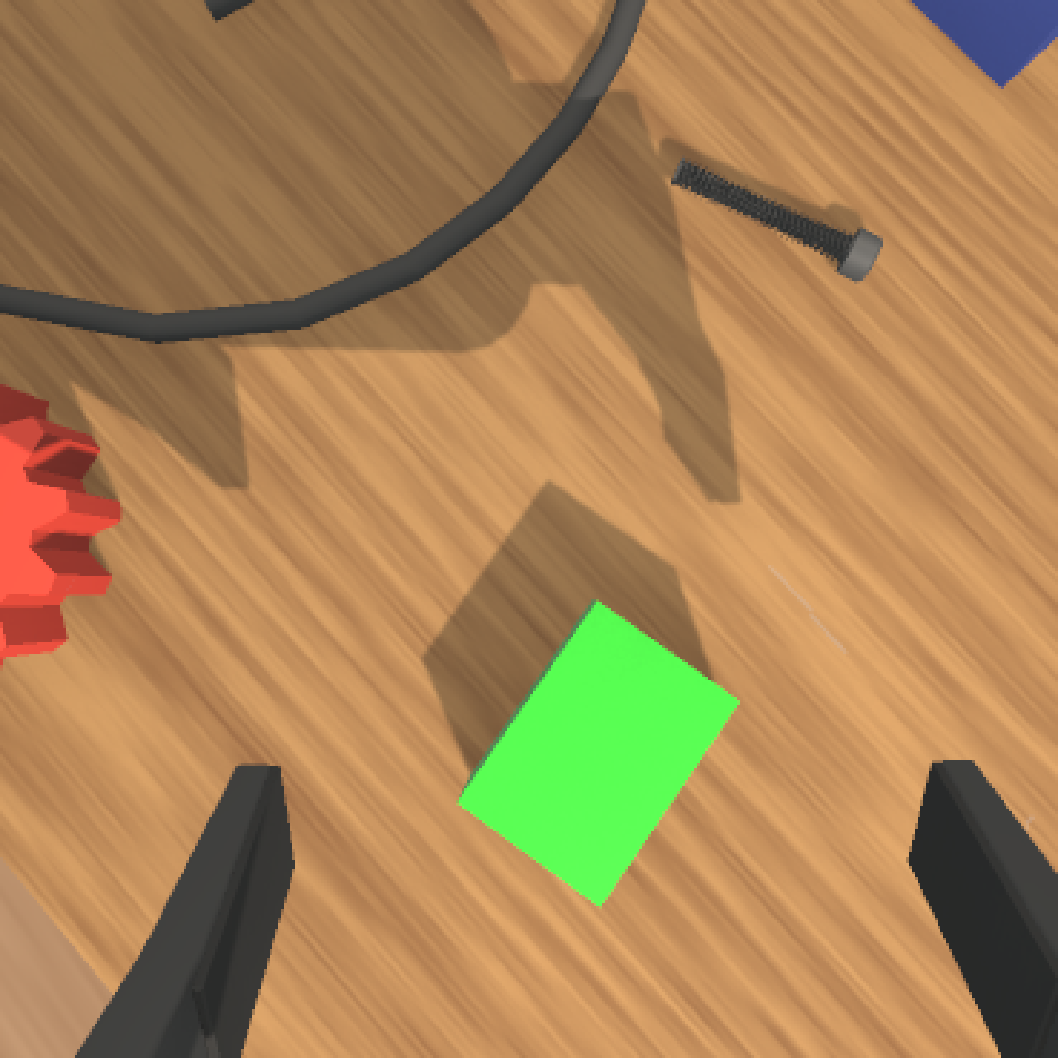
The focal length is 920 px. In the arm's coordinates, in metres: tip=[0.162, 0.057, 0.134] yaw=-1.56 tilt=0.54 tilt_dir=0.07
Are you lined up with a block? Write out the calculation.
Block: pixel (597, 752)
Where the gripper would land: (594, 763)
Gap right in the image: about 0.001 m
Gap up in the image: about 0.002 m
Image right, in the arm's axes = (cos(yaw), sin(yaw)) = (cos(-1.56), sin(-1.56)) = (0.011, -1.000)
Image up, in the arm's axes = (-sin(yaw), cos(yaw)) = (1.000, 0.011)
Move = gap right * image right + gap up * image up = 0.001 * (0.011, -1.000) + 0.002 * (1.000, 0.011) = (0.002, -0.001) m
New position = tip + move = (0.162, 0.057) + (0.002, -0.001) = (0.164, 0.056) m
Length of the move = sqrt(0.002^2 + (-0.001)^2) = 0.002 m
Lined up (within 0.02 m)? 0.002 < 0.02, so yes
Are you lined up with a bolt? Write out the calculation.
Bolt: pixel (775, 216)
Where the gripper would land: (594, 763)
Gap right in the image: about 0.037 m
Gap up in the image: about 0.102 m
Image right, in the arm's axes = (cos(yaw), sin(yaw)) = (cos(-1.56), sin(-1.56)) = (0.011, -1.000)
Image up, in the arm's axes = (-sin(yaw), cos(yaw)) = (1.000, 0.011)
Move = gap right * image right + gap up * image up = 0.037 * (0.011, -1.000) + 0.102 * (1.000, 0.011) = (0.102, -0.036) m
New position = tip + move = (0.162, 0.057) + (0.102, -0.036) = (0.264, 0.021) m
Length of the move = sqrt(0.102^2 + (-0.036)^2) = 0.108 m
Lined up (within 0.02 m)? 0.108 >= 0.02, so no
